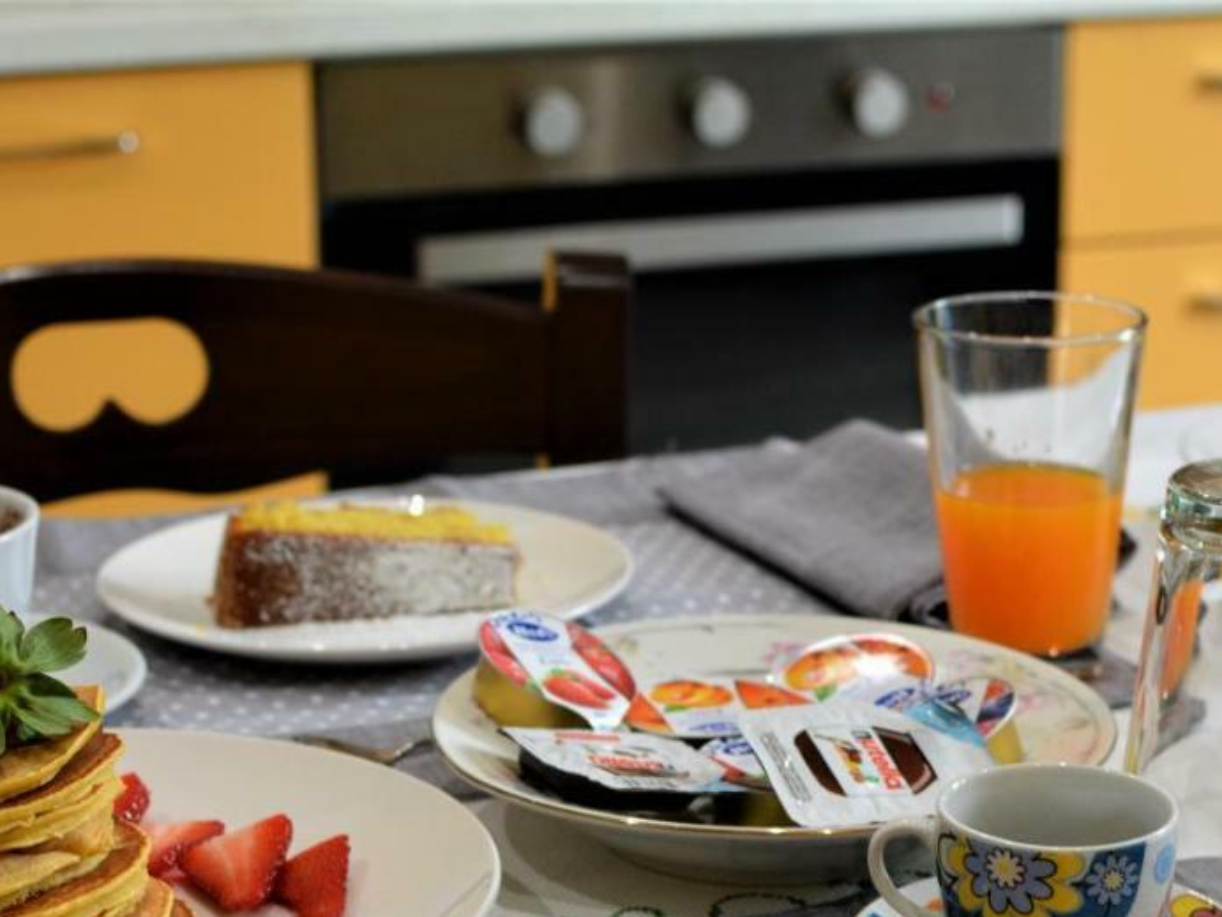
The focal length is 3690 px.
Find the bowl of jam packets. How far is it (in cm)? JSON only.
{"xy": [751, 734], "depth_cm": 110.1}
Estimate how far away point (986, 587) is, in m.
1.300
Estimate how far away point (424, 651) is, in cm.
126.5
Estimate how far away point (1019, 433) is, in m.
1.309
